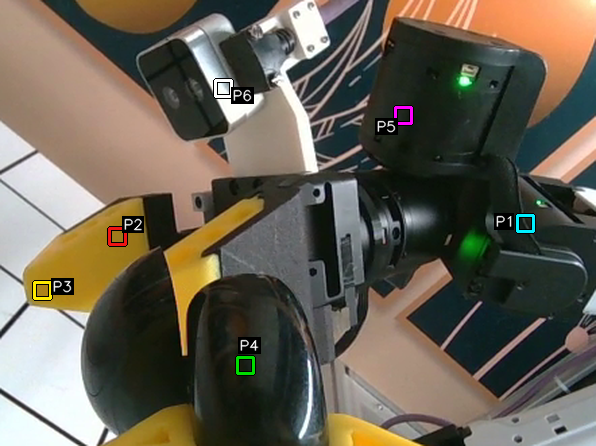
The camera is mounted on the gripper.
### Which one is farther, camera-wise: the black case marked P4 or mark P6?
mark P6

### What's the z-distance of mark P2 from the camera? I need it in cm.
22.6 cm

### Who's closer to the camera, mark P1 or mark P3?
mark P3

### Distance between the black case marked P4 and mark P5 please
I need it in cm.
18.8 cm

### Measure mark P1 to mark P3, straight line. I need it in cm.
21.8 cm

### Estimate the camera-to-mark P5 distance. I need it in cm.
24.0 cm

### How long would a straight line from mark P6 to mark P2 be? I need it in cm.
7.9 cm

